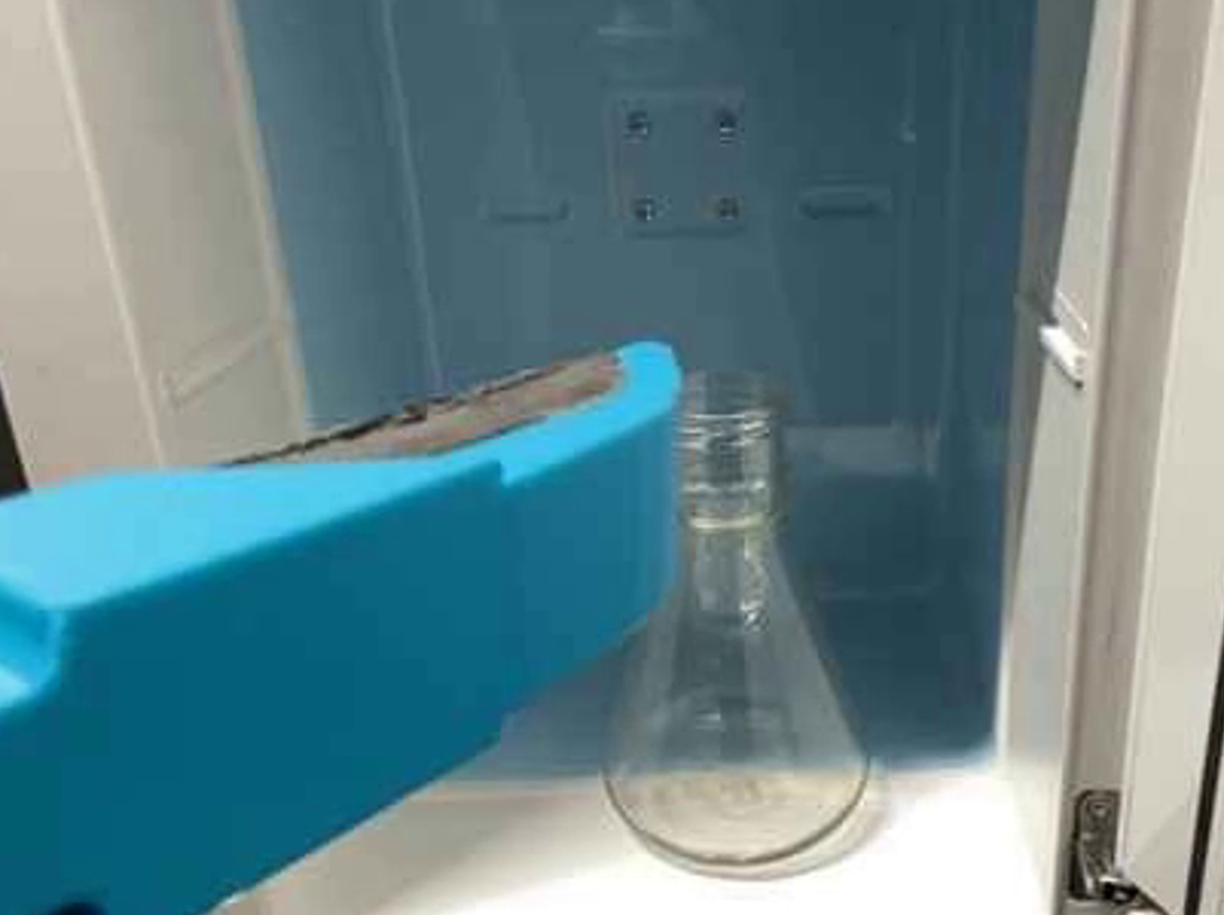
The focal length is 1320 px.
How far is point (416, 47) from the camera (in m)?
0.460
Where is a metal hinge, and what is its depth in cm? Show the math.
Position in the image: (1094, 812)
Opposite edges: (1103, 791), (1103, 901)
Size in the image = 901 - 791 = 110 px
Real size: about 2.8 cm
Depth = focal length * real size / size in the image = 1320 * 2.8 / 110 = 33.6 cm
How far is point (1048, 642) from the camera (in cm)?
35.7
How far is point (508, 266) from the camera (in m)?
0.495
